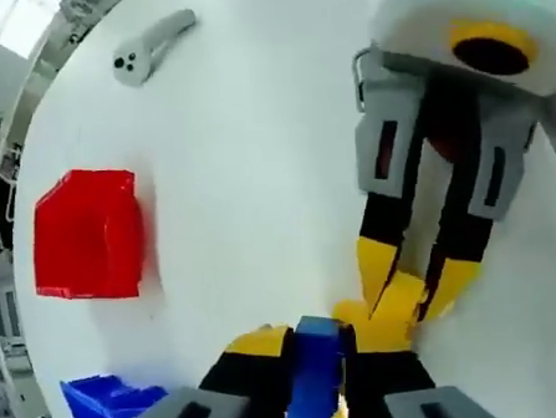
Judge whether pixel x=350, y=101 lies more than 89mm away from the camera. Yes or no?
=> Yes.
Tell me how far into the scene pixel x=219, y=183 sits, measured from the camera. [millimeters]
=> 209mm.
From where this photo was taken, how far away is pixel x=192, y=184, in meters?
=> 0.220m.
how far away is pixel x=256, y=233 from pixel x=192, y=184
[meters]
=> 0.078m.
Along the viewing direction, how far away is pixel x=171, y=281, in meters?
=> 0.214m.
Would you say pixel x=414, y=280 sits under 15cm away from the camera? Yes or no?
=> Yes.
